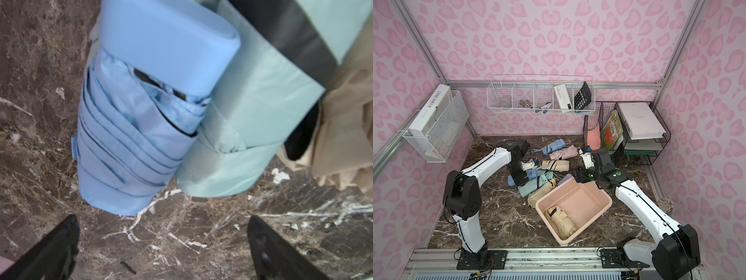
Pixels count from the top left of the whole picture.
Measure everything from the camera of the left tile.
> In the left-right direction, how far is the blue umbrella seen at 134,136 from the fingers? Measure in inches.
0.5 inches left
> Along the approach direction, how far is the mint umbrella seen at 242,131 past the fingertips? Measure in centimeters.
1.8 centimeters
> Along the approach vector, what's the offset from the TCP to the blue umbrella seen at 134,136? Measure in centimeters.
1.3 centimeters
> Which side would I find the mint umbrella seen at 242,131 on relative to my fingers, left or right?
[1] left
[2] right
2
